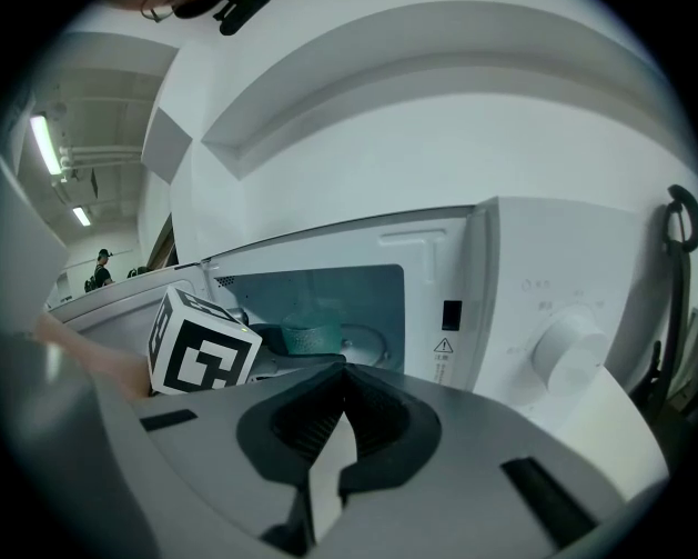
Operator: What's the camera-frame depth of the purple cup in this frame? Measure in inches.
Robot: I can't tell, because I don't see any purple cup.
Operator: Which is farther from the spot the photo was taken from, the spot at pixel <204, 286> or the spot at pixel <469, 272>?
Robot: When the spot at pixel <204, 286> and the spot at pixel <469, 272> are compared by camera distance, the farther is the spot at pixel <204, 286>.
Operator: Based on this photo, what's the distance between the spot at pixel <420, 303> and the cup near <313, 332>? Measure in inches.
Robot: The actual distance between the spot at pixel <420, 303> and the cup near <313, 332> is close to 5.4 in.
